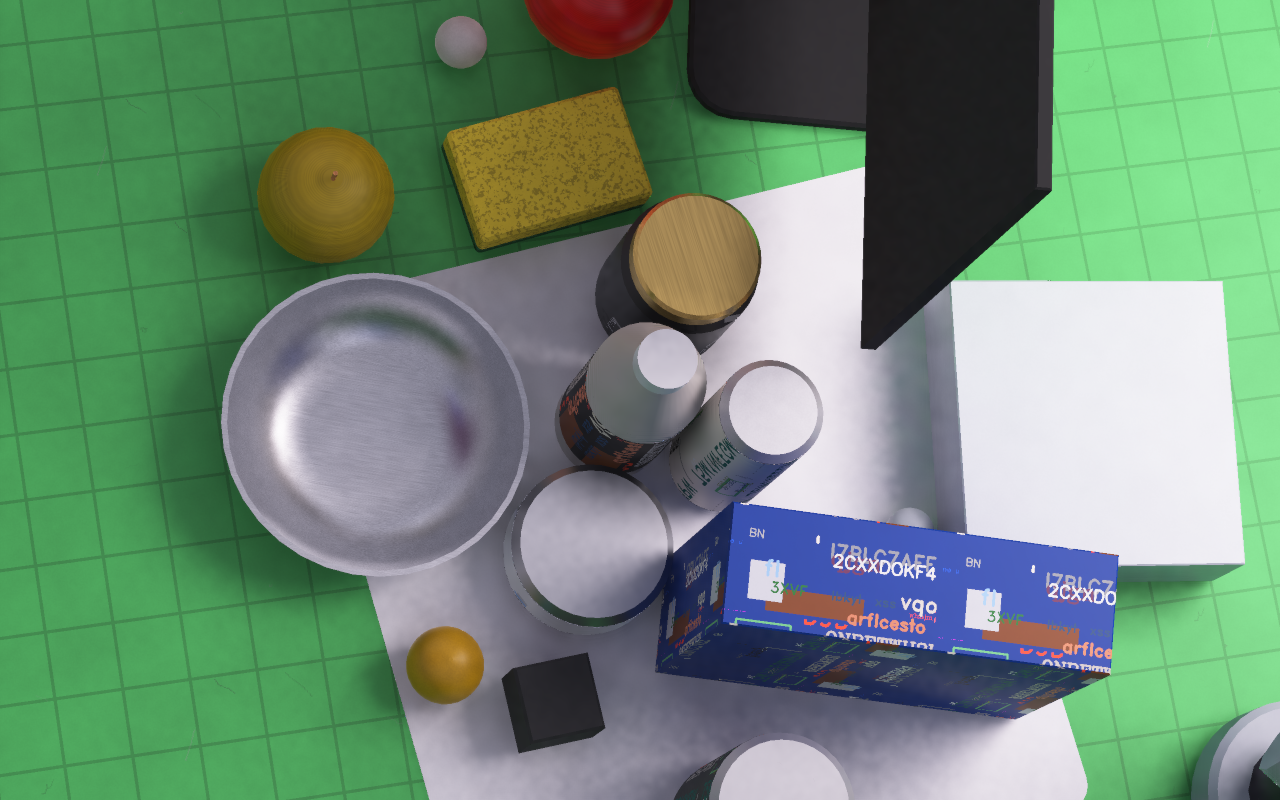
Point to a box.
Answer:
[1088, 420]

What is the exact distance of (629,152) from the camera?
2051 millimetres

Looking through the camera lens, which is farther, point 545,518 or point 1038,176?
point 545,518

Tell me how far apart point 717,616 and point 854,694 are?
0.572 feet

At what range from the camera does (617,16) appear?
6.635ft

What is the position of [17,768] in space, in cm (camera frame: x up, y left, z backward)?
(-18.5, 31.2, -194.6)

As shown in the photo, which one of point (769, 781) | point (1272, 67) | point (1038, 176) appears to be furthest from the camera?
point (1272, 67)

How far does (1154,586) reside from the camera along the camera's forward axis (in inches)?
81.98

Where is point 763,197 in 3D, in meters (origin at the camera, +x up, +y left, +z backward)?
(0.109, -0.066, -2.086)

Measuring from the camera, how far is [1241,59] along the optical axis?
7.082 ft

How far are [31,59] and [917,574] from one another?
1.778 feet

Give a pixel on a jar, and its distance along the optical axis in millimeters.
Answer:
(682,269), 1965 millimeters

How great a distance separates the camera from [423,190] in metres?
2.05

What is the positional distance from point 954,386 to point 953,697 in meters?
0.16

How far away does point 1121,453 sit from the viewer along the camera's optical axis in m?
2.04

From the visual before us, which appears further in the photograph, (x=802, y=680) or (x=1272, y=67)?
(x=1272, y=67)

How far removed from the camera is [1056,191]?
6.956ft

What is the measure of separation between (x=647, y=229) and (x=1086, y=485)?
0.27 metres

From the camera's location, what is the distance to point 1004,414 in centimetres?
203.0
